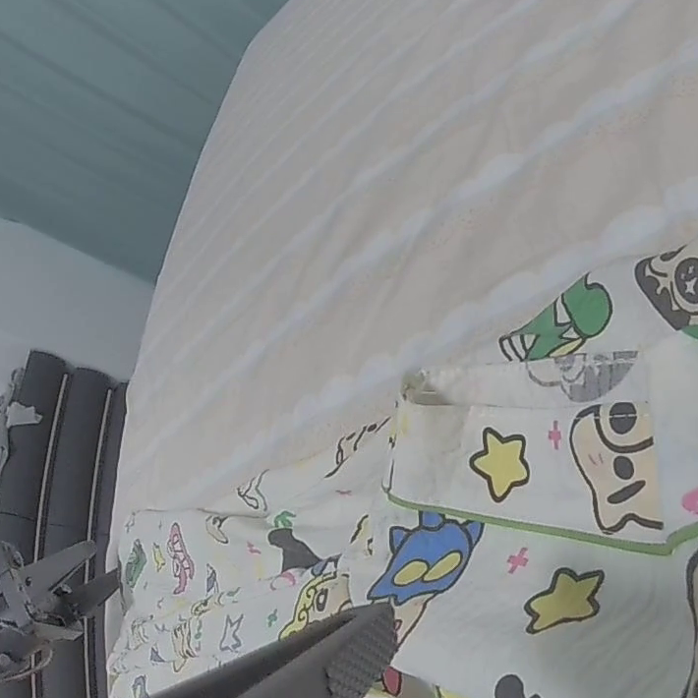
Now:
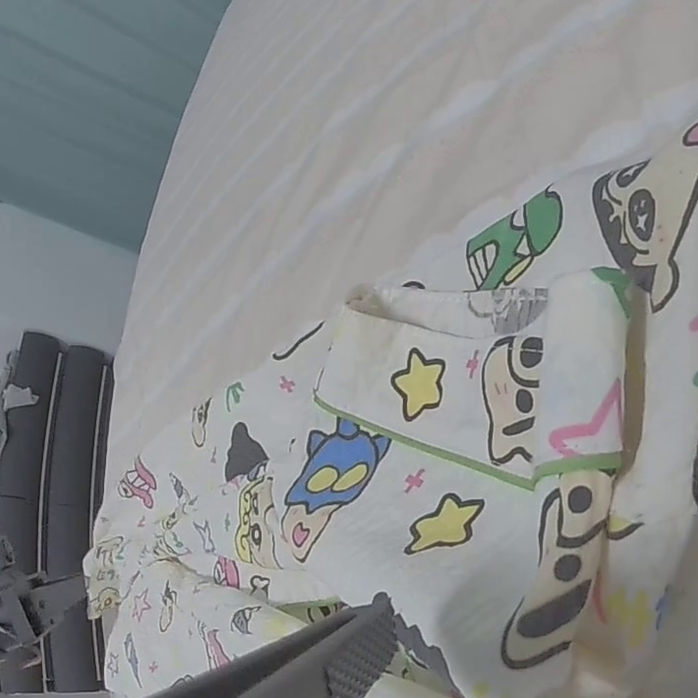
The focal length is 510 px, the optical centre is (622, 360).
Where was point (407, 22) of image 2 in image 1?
[434, 85]
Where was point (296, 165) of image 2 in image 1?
[323, 218]
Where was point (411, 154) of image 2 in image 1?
[441, 221]
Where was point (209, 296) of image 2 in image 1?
[232, 339]
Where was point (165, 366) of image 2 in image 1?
[183, 403]
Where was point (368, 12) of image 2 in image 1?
[394, 70]
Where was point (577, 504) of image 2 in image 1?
moved
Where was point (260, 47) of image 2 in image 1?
[282, 92]
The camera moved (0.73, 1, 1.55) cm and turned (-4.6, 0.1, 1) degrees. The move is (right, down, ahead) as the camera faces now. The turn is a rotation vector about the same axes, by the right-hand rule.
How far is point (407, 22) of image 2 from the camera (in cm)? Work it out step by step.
Same point in image 1: (434, 85)
Lens distortion: too large to triangulate
Depth by eye ≈ 27.4 cm
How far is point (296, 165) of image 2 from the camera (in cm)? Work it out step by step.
Same point in image 1: (323, 218)
Lens distortion: too large to triangulate
Depth by eye ≈ 29.1 cm
